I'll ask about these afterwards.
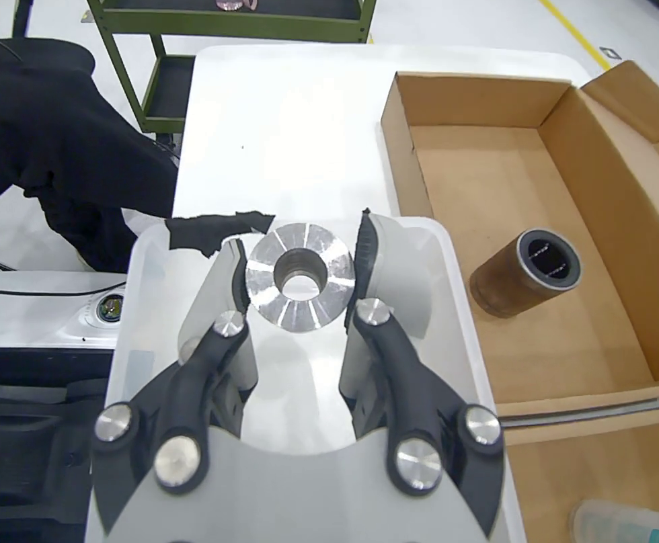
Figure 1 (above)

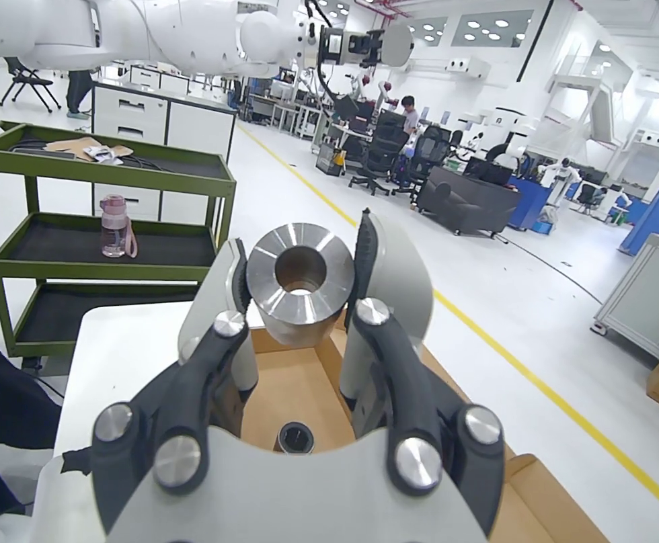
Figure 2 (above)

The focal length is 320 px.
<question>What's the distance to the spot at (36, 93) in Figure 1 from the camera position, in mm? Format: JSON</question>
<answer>{"value_mm": 327}</answer>
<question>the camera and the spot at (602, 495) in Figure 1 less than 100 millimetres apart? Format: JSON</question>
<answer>{"value": false}</answer>
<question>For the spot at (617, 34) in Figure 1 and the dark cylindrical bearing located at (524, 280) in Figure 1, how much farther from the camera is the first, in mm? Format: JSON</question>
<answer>{"value_mm": 1485}</answer>
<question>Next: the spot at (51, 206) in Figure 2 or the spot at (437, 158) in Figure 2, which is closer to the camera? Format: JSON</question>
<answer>{"value": "spot at (51, 206) in Figure 2"}</answer>
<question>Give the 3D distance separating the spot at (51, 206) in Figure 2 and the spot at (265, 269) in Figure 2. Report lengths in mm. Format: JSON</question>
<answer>{"value_mm": 2469}</answer>
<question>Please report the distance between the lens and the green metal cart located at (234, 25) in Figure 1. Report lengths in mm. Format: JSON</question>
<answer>{"value_mm": 683}</answer>
